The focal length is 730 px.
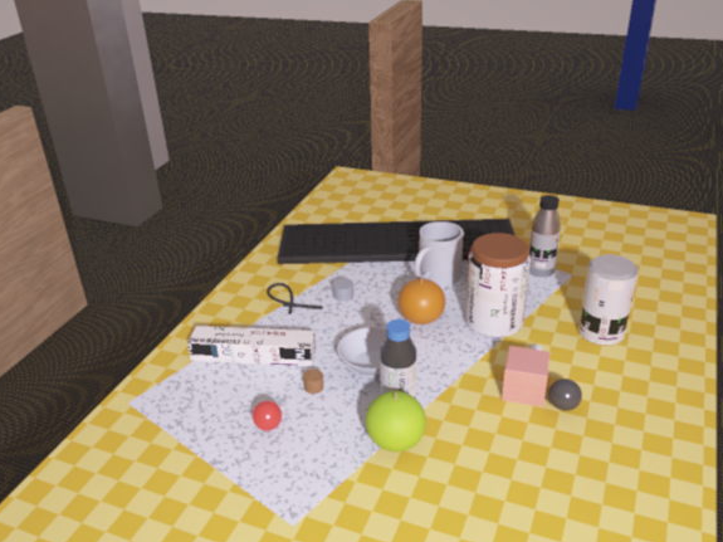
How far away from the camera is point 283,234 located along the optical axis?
4.535ft

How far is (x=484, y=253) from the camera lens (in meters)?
1.06

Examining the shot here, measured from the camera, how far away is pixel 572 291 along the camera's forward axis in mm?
1217

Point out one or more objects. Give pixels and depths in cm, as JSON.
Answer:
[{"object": "bottle", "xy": [397, 359], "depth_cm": 93.3}, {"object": "cube", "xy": [526, 376], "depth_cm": 96.5}, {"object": "mug", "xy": [440, 254], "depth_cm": 120.5}, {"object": "ball", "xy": [267, 415], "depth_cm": 93.4}]

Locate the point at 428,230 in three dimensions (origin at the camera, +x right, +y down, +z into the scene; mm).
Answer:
(113, -68, 1252)

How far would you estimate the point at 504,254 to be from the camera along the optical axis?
105.3 centimetres

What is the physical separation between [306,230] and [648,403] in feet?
2.24

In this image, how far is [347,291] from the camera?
1.20 metres

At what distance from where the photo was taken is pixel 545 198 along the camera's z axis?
47.38 inches

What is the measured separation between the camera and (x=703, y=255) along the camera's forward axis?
1.30 metres

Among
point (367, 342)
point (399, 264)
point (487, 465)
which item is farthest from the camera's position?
point (399, 264)

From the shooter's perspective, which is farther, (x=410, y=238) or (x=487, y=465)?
(x=410, y=238)

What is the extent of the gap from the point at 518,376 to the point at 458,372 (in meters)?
0.10

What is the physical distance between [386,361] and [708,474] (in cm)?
40.4

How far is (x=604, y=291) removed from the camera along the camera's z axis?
1.04 metres

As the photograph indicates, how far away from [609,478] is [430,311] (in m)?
0.35

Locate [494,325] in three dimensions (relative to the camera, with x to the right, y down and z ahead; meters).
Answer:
(0.199, 0.081, 1.096)
